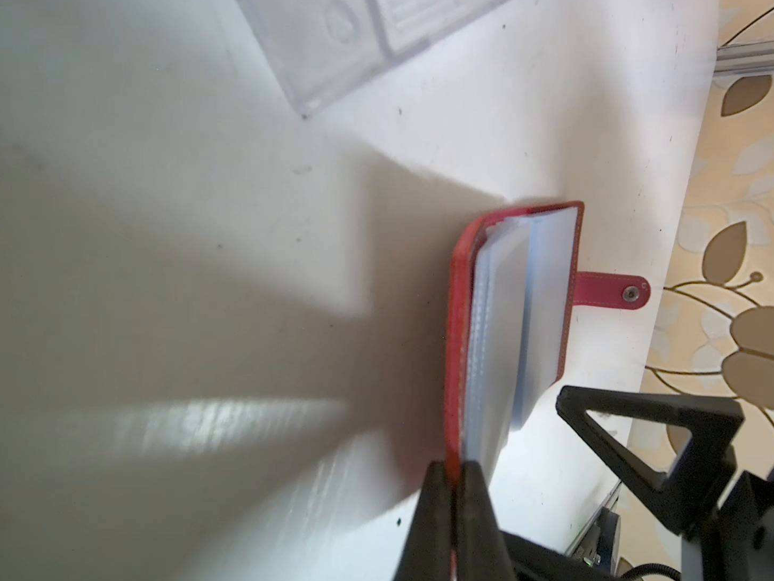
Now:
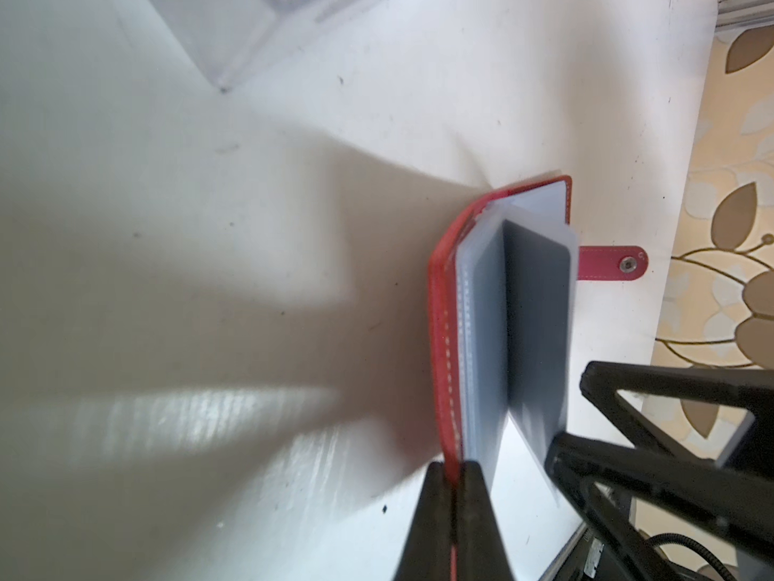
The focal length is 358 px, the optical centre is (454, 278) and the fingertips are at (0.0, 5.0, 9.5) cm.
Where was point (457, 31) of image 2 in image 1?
[499, 70]
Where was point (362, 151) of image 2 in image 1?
[411, 174]
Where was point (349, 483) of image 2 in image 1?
[354, 496]
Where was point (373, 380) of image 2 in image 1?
[386, 394]
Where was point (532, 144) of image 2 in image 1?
[552, 174]
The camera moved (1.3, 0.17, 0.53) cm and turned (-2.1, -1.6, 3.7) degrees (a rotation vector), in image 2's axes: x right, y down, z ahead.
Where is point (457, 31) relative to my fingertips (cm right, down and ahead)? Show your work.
Match in image 1: (499, 70)
Lens distortion: small
Without the rotation = (499, 70) rotated by (2.1, 1.6, -3.7) degrees = (496, 48)
Shift in x = 496 - 457 = 39 px
Pixels from centre = 496 - 454 = 42 px
Depth = (focal length * move right - pixels from centre * move ahead) / shift = (358 * 1.3 - 42 * 0.53) / 39 = (465.4 - 22.26) / 39 = 443.14 / 39 = 11.4 cm
Right of the camera ≈ 0.1 cm
Down from the camera ≈ -7.4 cm
Offset = (right, down, depth) - fingertips = (0.1, -7.4, 11.4) - (0.0, 5.0, 9.5) = (0.1, -12.4, 1.9) cm
Would closing now pinch that exact spot? no
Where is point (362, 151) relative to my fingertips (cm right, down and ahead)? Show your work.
Match in image 1: (411, 174)
Lens distortion: small
Without the rotation = (411, 174) rotated by (2.1, 1.6, -3.7) degrees = (414, 163)
Shift in x = 414 - 362 = 52 px
Pixels from centre = 414 - 454 = -40 px
Depth = (focal length * move right - pixels from centre * move ahead) / shift = (358 * 1.3 - (-40) * 0.53) / 52 = (465.4 - (-21.2)) / 52 = 486.6 / 52 = 9.4 cm
Right of the camera ≈ -2.4 cm
Down from the camera ≈ -3.1 cm
Offset = (right, down, depth) - fingertips = (-2.4, -3.1, 9.4) - (0.0, 5.0, 9.5) = (-2.4, -8.1, -0.1) cm
Would closing now pinch that exact spot? no
